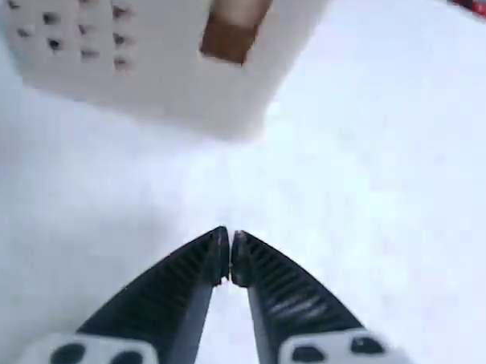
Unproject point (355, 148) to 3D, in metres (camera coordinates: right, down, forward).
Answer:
(0.076, -0.023, 0.243)

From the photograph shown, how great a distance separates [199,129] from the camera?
215 mm

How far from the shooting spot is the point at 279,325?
8.7 centimetres

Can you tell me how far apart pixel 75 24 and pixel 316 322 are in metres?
0.158

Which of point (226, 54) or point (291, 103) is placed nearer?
point (226, 54)

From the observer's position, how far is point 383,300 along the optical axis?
20.1 centimetres

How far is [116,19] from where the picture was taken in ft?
0.515

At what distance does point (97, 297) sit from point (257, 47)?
13.1 centimetres

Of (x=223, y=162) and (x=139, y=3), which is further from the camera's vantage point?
(x=223, y=162)

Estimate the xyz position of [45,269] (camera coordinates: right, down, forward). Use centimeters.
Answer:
(-8.7, 3.8, 16.1)

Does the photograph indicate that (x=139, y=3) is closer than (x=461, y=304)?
Yes

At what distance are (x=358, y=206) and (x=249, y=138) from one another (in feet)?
0.260

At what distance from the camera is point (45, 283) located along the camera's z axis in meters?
0.159

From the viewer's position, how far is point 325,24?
294 millimetres

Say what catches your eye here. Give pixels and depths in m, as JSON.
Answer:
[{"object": "basket wall", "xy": [145, 59], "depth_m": 0.175}]

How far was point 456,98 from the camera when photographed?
301 mm

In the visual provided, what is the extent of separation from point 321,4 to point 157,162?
0.113 metres

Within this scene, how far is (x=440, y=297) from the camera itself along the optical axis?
21.2 cm
